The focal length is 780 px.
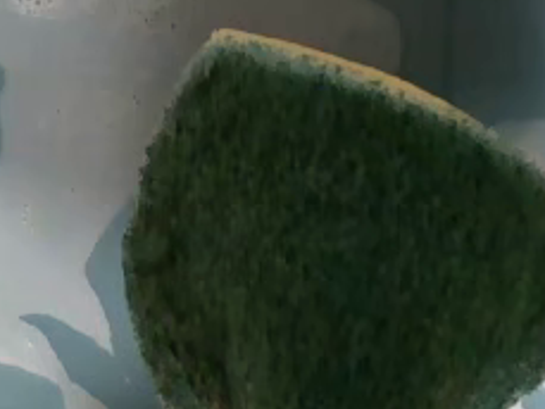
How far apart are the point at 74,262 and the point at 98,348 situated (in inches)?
0.62

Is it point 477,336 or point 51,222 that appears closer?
point 477,336

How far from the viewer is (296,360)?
0.080 m

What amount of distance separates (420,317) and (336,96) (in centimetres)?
2.5

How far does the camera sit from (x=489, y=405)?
8.3cm

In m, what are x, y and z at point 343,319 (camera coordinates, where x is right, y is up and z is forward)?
(0.008, -0.012, 0.080)

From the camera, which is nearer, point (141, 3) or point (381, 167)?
point (381, 167)

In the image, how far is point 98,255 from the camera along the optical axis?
0.134m

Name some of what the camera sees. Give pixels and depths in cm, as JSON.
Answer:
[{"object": "green scouring sponge", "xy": [372, 300], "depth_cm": 8.0}]

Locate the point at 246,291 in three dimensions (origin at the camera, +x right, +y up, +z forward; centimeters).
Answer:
(-0.3, -0.9, 8.3)

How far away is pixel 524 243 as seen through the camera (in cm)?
8.2

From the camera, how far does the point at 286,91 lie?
0.278 ft

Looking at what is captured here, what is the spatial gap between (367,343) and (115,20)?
7.4cm

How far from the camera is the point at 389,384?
0.079 meters

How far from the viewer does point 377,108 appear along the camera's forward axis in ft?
0.272

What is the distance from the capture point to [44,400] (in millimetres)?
139

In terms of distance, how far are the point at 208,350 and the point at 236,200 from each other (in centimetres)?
1.8
